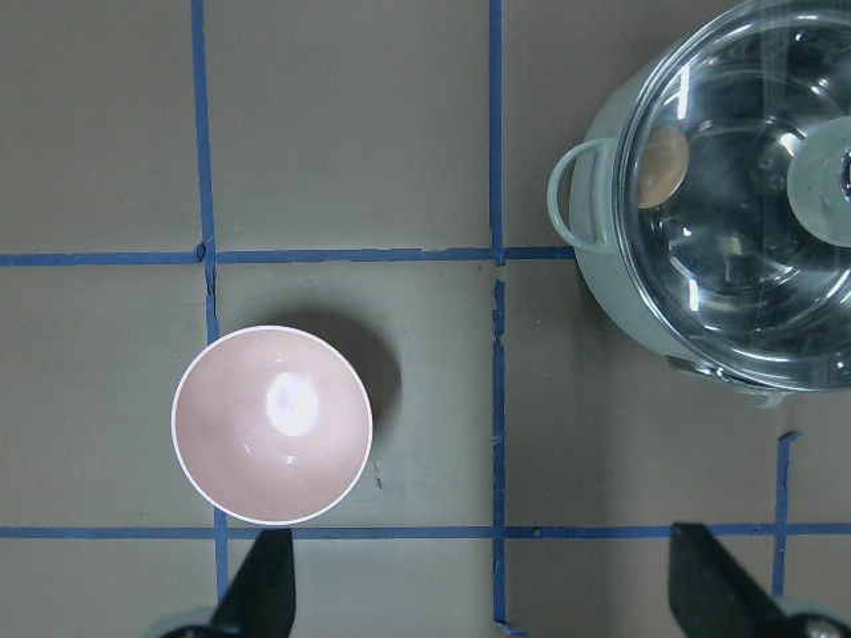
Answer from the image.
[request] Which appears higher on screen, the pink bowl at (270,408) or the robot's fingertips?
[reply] The pink bowl at (270,408)
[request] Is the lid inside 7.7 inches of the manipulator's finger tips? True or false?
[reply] False
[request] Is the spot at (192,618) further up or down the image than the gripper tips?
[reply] Down
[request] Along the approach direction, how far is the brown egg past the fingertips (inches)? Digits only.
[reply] 11.2
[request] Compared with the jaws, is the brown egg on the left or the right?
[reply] right
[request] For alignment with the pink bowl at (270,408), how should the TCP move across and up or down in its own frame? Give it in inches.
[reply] left by 5.8, down by 2.2
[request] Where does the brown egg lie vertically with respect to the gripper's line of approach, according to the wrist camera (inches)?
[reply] up by 5.2
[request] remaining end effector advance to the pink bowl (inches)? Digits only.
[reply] 13.7
